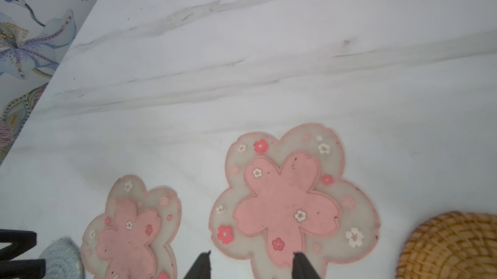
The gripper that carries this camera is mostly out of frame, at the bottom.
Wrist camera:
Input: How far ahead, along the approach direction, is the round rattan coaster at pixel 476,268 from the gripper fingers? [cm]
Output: 3.1 cm
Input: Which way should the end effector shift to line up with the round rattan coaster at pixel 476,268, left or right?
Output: right
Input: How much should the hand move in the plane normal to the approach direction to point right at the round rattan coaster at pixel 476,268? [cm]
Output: 15.1 cm right, 4.2 cm down
